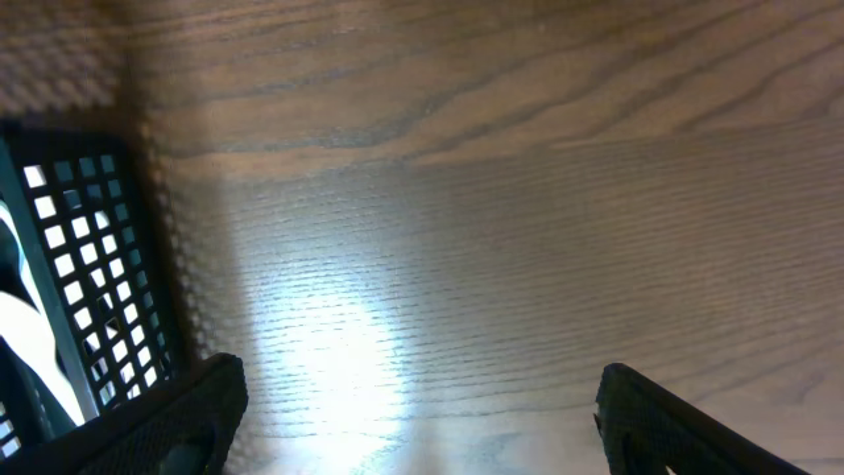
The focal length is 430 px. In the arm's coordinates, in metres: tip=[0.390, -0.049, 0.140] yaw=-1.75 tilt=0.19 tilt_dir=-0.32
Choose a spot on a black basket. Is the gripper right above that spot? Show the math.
Black basket: at (69, 186)
Spot straight below the gripper: (412, 234)
Gap right in the image ~ -0.145 m
Gap up in the image ~ 0.034 m
Image right, in the arm's axes = (cos(yaw), sin(yaw)) = (cos(-1.75), sin(-1.75)) = (-0.178, -0.984)
Image up, in the arm's axes = (-sin(yaw), cos(yaw)) = (0.984, -0.178)
Move = gap right * image right + gap up * image up = -0.145 * (-0.178, -0.984) + 0.034 * (0.984, -0.178) = (0.059, 0.137) m
Target = tip + move = (0.390, -0.049) + (0.059, 0.137) = (0.449, 0.088) m
Length of the move = sqrt(0.059**2 + 0.137**2) = 0.149 m
Lined up (within 0.02 m)? 0.149 >= 0.02, so no
